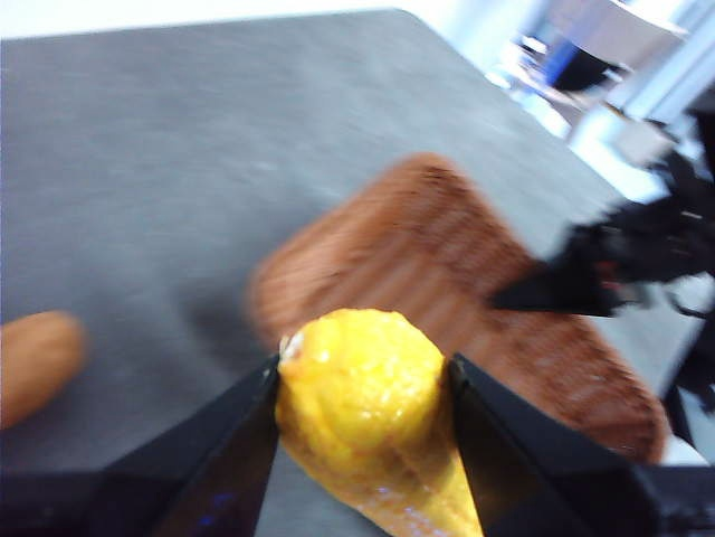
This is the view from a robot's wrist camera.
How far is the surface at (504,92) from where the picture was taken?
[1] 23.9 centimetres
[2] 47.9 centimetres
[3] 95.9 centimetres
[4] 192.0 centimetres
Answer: [3]
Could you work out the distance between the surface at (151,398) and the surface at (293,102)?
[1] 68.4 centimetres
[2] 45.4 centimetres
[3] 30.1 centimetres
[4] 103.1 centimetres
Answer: [2]
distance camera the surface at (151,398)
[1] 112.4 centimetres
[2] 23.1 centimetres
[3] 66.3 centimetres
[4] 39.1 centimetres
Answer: [4]
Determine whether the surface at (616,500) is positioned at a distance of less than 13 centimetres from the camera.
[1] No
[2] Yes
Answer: [2]
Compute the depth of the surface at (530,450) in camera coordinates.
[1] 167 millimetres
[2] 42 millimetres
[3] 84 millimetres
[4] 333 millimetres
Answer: [3]
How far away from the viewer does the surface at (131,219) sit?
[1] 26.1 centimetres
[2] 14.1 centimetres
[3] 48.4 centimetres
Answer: [3]
